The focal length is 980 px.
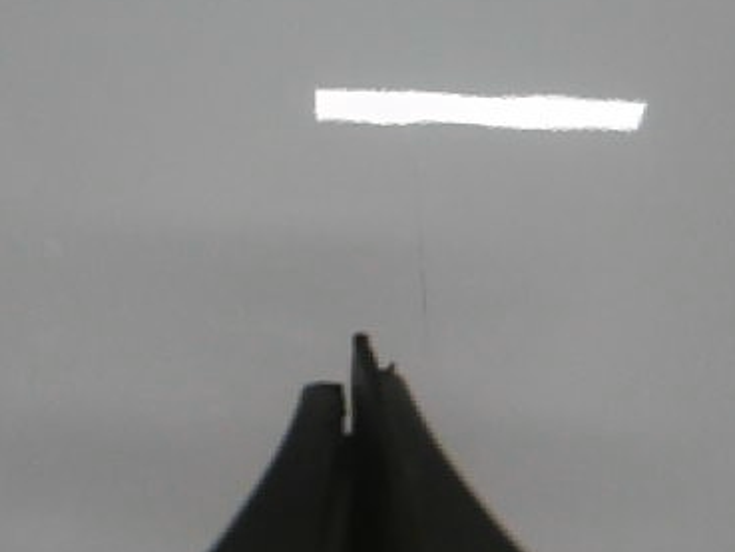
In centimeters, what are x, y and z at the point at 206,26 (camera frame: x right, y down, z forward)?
(-5.2, -8.0, 31.0)

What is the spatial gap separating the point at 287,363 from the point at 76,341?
0.230 ft

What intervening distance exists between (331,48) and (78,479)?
165 millimetres

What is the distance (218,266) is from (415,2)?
0.349ft

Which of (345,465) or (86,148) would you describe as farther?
(86,148)

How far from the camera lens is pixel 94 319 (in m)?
0.324

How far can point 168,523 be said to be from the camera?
33.3 cm

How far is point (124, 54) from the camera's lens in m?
0.312

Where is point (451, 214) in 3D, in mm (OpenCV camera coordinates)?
(27, -20, 317)

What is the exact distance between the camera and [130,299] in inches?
12.68

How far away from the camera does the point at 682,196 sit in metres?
0.315

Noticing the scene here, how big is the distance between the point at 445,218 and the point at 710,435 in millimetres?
109

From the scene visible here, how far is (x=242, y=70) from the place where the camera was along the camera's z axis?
12.28 inches

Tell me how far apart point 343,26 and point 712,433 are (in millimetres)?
176

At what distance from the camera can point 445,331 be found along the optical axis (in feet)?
1.054

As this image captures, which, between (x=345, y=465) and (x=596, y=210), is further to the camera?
(x=596, y=210)

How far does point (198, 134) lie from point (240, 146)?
1.4cm

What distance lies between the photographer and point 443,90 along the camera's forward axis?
0.312 metres

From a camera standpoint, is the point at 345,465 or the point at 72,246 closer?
the point at 345,465

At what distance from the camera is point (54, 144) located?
31.6cm

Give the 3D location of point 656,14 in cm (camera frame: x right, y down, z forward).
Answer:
(9.2, -8.3, 30.8)
